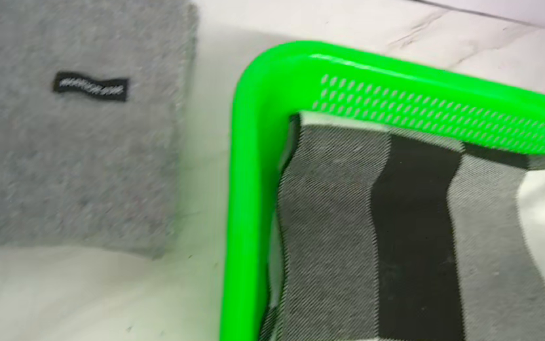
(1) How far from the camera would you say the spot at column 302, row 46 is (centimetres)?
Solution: 32.3 centimetres
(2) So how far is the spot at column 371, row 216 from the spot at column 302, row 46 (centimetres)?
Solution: 13.0 centimetres
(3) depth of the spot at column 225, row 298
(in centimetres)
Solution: 23.6 centimetres
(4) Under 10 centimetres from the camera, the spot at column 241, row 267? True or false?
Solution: false
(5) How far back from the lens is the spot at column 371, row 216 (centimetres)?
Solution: 34.0 centimetres
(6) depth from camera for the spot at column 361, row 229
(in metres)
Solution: 0.333 metres
